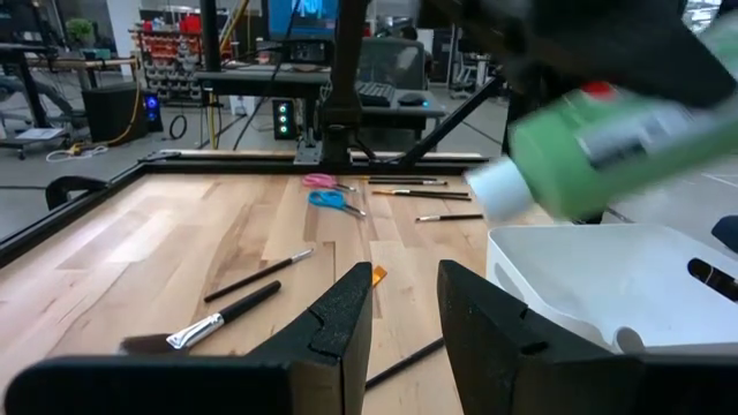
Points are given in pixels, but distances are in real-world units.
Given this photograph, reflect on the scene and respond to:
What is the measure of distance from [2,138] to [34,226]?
426.6cm

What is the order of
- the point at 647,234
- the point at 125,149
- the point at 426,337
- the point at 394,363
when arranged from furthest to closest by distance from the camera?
1. the point at 125,149
2. the point at 647,234
3. the point at 426,337
4. the point at 394,363

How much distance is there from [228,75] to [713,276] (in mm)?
1254

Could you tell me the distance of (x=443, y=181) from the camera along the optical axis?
2.356ft

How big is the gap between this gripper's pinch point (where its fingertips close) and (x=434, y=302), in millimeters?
275

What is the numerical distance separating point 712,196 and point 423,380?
3806 millimetres

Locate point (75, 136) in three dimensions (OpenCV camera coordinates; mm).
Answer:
(-2937, -738, 3657)

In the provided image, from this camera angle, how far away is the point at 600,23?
0.491 ft

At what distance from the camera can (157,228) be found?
19.42 inches

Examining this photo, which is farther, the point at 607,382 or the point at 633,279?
the point at 633,279

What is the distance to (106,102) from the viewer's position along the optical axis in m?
3.464

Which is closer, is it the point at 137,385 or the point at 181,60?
the point at 137,385

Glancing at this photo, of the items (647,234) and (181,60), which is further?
(181,60)

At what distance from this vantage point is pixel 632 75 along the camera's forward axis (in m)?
0.139

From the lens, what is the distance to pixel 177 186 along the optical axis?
2.107 ft

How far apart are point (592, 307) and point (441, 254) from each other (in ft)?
0.549

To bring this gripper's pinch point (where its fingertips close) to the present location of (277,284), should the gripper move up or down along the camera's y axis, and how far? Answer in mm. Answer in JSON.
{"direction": "down", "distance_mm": 55}

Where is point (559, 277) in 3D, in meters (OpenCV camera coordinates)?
(0.195, 0.069, 0.385)

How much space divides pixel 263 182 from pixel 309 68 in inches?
32.52

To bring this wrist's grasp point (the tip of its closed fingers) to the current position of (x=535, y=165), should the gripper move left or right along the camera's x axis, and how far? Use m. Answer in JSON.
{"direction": "right", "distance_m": 0.050}

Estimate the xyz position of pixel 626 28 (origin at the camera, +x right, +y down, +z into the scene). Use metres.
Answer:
(0.100, -0.072, 0.145)

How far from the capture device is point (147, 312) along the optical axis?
1.113 ft

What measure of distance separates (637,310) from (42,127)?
15.964 ft

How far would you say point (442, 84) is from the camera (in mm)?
3897

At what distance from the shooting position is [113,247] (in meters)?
0.444

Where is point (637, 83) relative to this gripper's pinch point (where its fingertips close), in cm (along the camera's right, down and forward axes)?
(8.9, -6.7, 2.8)

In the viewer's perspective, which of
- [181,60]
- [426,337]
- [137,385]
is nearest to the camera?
[137,385]
